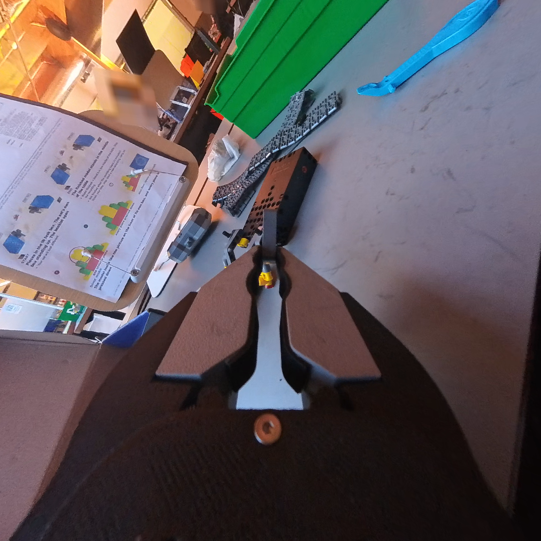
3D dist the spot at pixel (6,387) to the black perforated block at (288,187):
21.0 inches
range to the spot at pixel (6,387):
14.2 inches
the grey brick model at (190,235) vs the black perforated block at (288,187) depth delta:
6.4 inches
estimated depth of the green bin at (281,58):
13.0 inches
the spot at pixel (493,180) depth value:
4.8 inches
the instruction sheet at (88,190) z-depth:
15.7 inches
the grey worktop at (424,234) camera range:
5.4 inches
